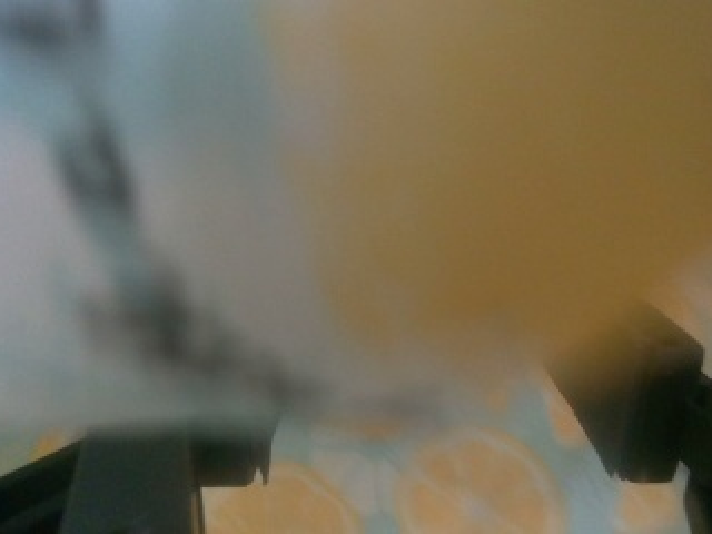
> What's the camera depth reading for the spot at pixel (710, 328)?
~6.7 inches
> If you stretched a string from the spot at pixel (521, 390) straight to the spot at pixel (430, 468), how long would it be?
~1.6 inches
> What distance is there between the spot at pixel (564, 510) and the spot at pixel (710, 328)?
~3.4 inches
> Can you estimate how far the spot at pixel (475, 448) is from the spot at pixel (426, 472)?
~0.7 inches
